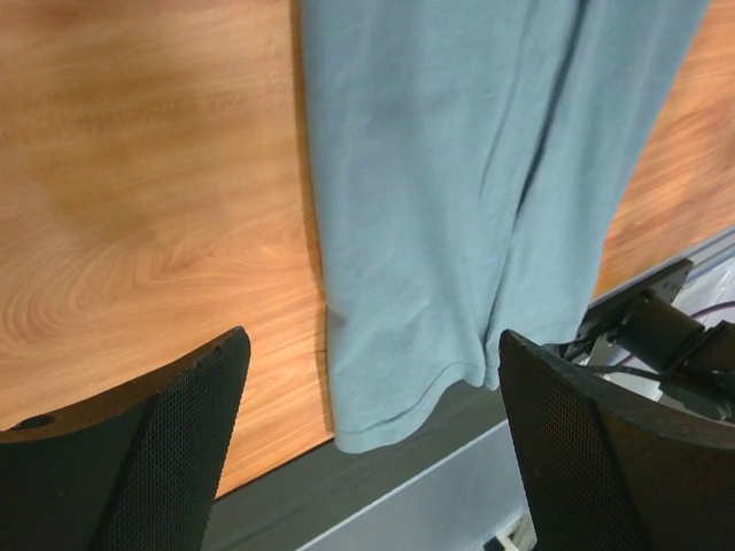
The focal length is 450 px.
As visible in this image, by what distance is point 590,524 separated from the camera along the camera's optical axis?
0.08 metres

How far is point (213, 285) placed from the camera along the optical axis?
0.19 m

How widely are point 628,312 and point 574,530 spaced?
0.41 metres

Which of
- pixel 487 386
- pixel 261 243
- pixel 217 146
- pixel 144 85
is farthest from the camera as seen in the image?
pixel 487 386

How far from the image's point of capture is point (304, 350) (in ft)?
0.81

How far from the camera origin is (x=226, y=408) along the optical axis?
127 millimetres

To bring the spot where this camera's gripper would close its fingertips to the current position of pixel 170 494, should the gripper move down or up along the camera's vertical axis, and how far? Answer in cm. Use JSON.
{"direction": "down", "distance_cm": 2.5}

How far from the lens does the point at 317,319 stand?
238mm

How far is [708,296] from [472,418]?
1.475ft

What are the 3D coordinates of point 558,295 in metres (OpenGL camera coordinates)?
(0.142, -0.013, -0.345)

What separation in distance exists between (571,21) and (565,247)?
14.9 centimetres

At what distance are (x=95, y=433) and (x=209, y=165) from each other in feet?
0.38

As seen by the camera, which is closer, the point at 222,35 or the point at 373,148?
the point at 222,35

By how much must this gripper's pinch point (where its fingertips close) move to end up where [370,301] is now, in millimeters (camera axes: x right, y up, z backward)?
(-2, 8, -103)

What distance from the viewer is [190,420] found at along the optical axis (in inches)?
3.99

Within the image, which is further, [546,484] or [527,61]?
[527,61]

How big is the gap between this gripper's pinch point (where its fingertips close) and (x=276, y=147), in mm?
84

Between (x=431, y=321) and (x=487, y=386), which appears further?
(x=487, y=386)

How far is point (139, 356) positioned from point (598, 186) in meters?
0.29

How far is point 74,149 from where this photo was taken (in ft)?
0.45

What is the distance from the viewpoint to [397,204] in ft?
0.73

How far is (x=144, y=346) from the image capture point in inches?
7.46

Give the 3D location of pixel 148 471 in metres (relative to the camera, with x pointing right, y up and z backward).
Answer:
(-0.043, -0.036, -0.083)

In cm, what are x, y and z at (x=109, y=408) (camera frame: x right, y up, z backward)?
(-4.8, -2.3, -8.1)

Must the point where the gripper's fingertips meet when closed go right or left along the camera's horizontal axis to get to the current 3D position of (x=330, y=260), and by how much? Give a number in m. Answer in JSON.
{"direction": "left", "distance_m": 0.020}

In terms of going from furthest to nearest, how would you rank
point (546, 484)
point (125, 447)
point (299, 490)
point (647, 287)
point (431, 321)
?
point (647, 287)
point (299, 490)
point (431, 321)
point (546, 484)
point (125, 447)

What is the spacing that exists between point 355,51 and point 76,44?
89mm
